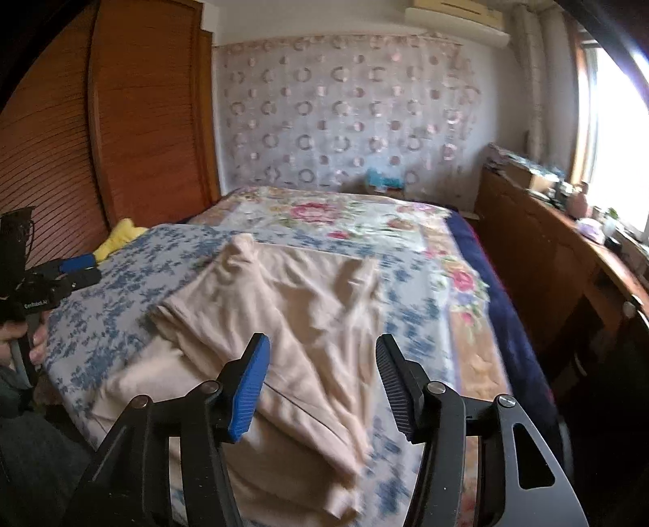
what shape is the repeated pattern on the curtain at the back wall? The pattern is made of round rings and dots.
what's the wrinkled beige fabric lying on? It's lying on the bed, on top of the blue and white floral cover.
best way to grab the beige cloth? pinch a raised fold and lift
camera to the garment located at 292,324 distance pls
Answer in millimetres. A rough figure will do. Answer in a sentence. The depth of the garment located at 292,324 is 287 mm.
